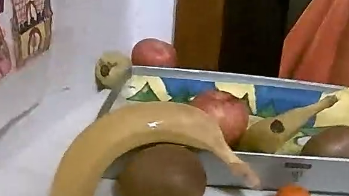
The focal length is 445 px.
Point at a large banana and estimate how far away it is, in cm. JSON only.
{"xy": [123, 147], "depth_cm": 34.7}
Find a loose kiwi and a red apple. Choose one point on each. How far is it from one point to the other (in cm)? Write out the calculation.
Loose kiwi: pixel (162, 179), depth ~ 33.5 cm
Red apple: pixel (153, 52), depth ~ 64.1 cm
Difference across the image ~ 17.6 cm
Depth difference = 64.1 - 33.5 = 30.6 cm
Total distance = sqrt(difference across the image**2 + depth difference**2) = sqrt(17.6**2 + 30.6**2) = 35.3 cm
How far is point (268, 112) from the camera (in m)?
0.571
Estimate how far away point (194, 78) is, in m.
0.604
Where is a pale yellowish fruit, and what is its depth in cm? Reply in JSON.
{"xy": [111, 69], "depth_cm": 58.6}
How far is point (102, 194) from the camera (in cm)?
37.0
